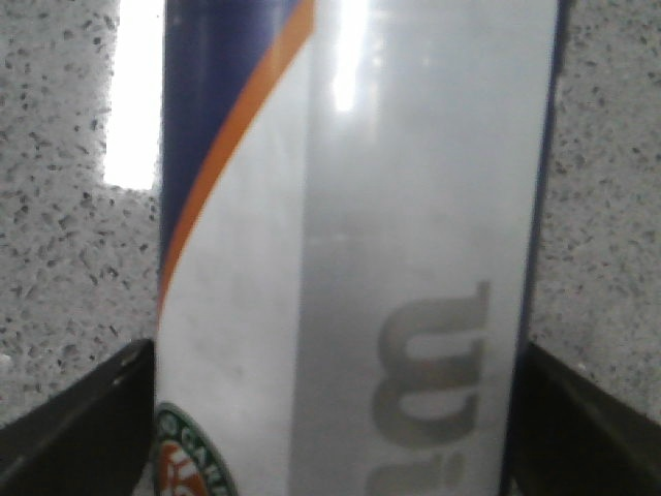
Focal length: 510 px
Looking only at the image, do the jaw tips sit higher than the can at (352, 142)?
no
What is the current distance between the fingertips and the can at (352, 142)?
64 millimetres
